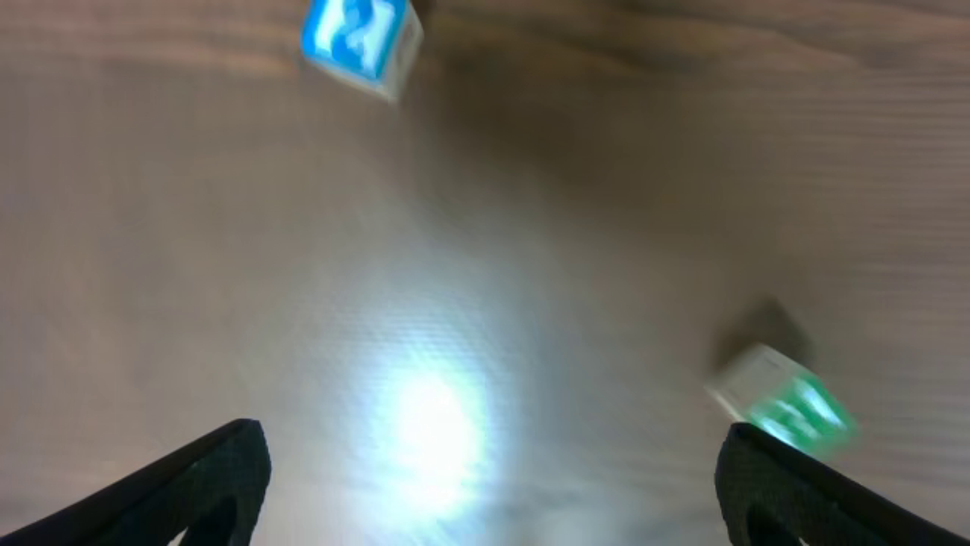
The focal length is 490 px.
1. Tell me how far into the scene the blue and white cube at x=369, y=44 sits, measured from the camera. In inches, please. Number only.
6.4
